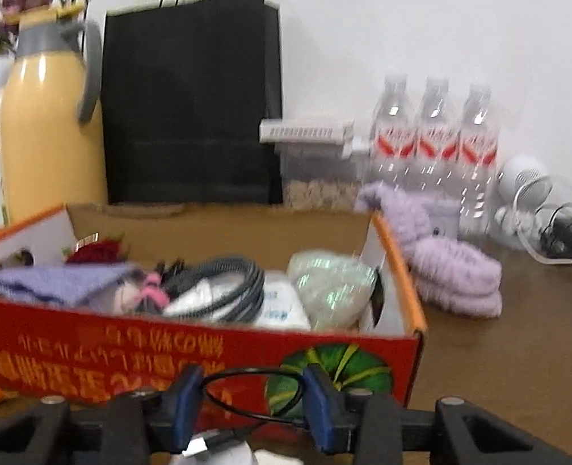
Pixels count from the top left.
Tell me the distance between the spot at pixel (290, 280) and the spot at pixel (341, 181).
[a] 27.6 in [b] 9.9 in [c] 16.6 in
[b]
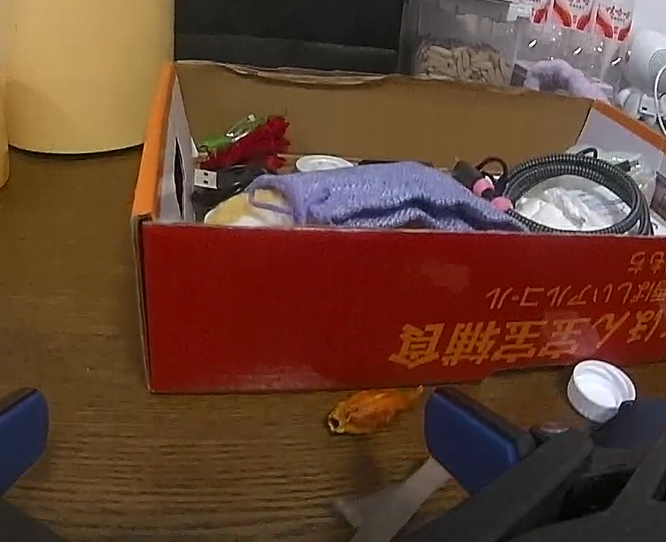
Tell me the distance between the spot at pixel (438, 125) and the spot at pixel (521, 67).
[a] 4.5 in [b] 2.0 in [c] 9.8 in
[c]
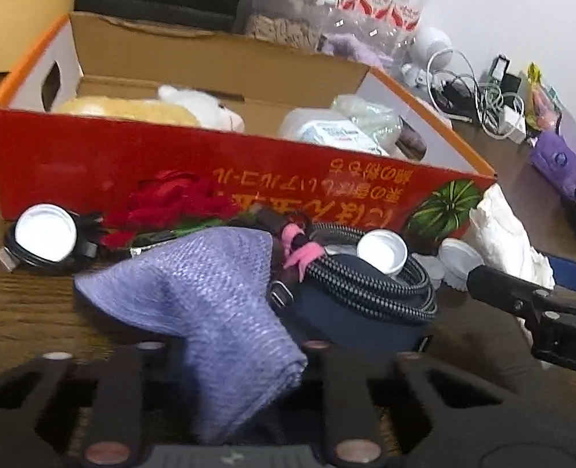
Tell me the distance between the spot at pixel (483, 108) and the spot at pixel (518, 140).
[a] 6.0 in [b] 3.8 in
[b]
